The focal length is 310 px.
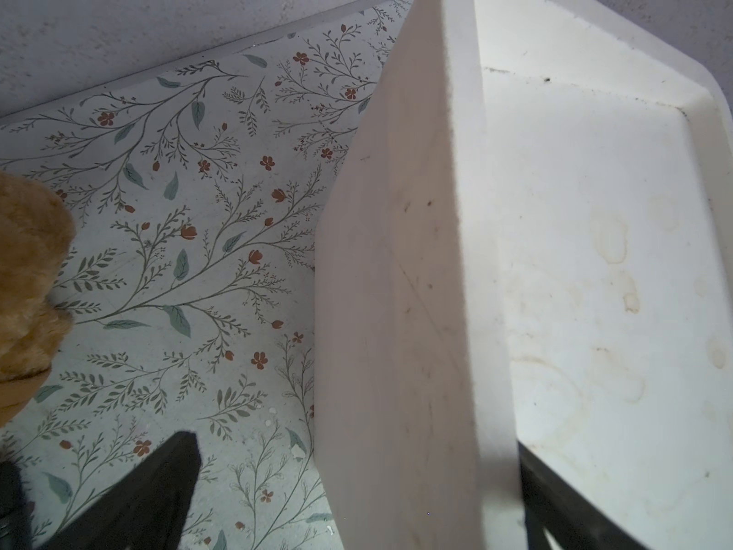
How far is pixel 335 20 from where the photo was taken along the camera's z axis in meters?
0.396

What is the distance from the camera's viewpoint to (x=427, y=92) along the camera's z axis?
97 millimetres

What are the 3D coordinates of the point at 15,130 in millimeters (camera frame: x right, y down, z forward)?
(-356, -138, 290)

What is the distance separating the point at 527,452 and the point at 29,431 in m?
0.394

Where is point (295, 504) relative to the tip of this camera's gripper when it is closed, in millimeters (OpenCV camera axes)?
(-66, 162, 207)

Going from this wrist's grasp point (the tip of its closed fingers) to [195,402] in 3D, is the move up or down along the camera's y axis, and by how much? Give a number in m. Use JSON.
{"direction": "down", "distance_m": 0.067}

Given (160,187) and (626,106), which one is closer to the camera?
(626,106)

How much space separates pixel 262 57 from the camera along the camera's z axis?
1.191ft

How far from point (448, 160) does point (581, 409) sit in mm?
107

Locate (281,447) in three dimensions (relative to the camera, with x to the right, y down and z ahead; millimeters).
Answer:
(-87, 161, 306)

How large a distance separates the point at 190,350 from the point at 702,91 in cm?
40.6

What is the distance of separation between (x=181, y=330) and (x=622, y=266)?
34.3 cm

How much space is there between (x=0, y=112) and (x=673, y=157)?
0.565m

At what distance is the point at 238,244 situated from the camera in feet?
1.067

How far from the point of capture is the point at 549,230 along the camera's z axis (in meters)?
0.135

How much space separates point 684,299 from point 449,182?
0.466ft

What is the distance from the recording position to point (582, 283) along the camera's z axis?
0.135 metres

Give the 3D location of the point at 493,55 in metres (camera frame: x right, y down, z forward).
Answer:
(0.054, -0.088, 0.134)

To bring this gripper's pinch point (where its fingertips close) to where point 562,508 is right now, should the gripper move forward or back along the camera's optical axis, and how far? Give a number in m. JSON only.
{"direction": "back", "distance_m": 0.030}

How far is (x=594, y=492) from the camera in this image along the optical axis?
0.399 ft

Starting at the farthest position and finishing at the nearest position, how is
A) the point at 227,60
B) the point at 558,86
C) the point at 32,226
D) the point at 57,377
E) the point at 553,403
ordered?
the point at 227,60, the point at 57,377, the point at 32,226, the point at 558,86, the point at 553,403

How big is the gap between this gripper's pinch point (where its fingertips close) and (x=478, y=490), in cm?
3.9

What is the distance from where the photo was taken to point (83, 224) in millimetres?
292

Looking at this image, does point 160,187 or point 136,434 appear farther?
point 160,187

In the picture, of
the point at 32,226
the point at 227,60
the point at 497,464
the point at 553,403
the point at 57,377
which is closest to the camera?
the point at 497,464

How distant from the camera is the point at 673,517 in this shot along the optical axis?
5.09 inches

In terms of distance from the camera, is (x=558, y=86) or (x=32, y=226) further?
(x=32, y=226)
